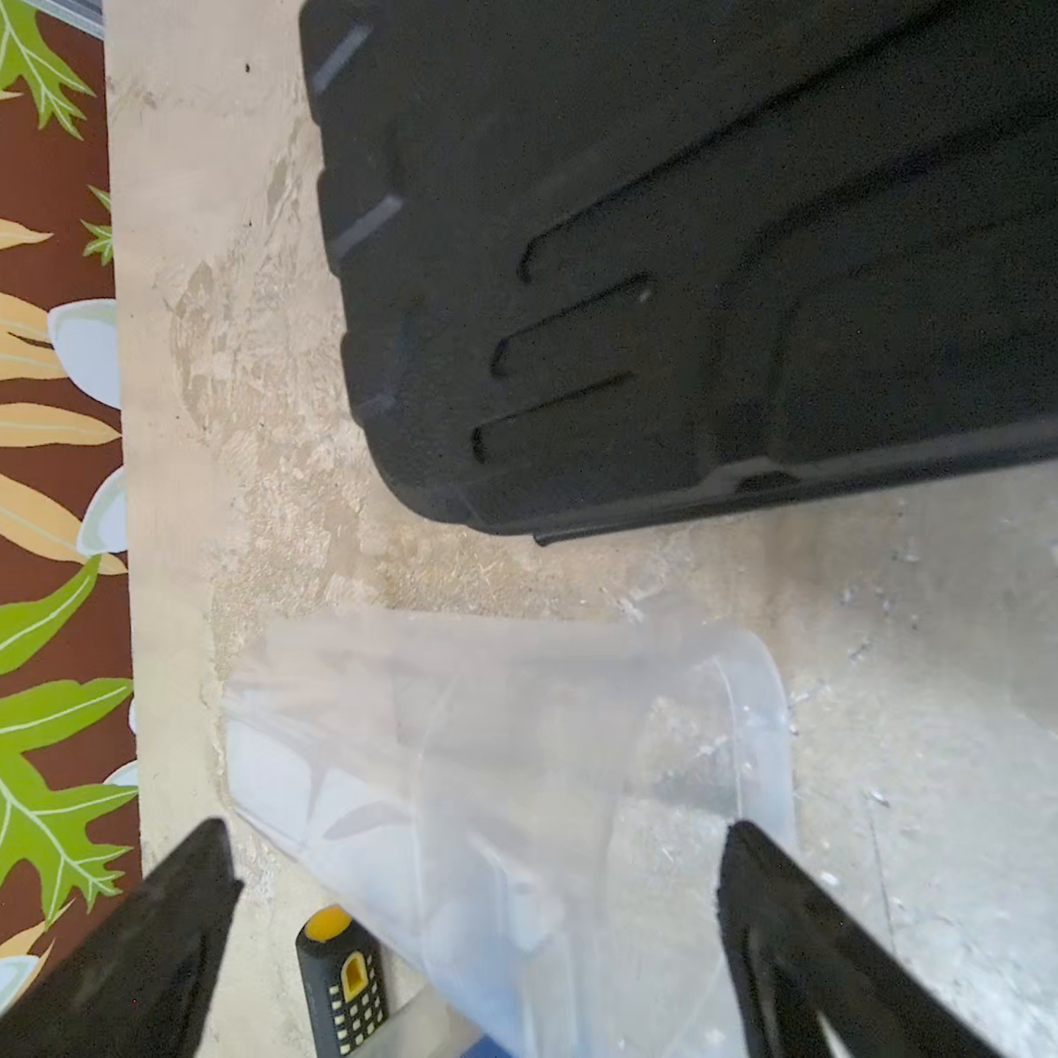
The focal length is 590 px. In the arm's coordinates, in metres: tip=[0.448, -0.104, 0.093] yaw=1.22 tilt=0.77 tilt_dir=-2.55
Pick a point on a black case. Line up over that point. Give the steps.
Black case: at (824, 257)
Going straight down, the gripper lands at: (662, 714)
Error right in the picture ≈ 0.046 m
Error up in the picture ≈ 0.081 m
Picture right, in the arm's axes = (cos(yaw), sin(yaw)) = (cos(1.22), sin(1.22)) = (0.344, 0.939)
Picture up, in the arm's axes = (-sin(yaw), cos(yaw)) = (-0.939, 0.344)
Move = error right * picture right + error up * picture up = 0.046 * (0.344, 0.939) + 0.081 * (-0.939, 0.344) = (-0.060, 0.071) m
Target = tip + move = (0.448, -0.104) + (-0.060, 0.071) = (0.388, -0.033) m
Length of the move = sqrt((-0.060)^2 + 0.071^2) = 0.093 m
Lined up before the move (within 0.02 m)? 0.093 >= 0.02, so no
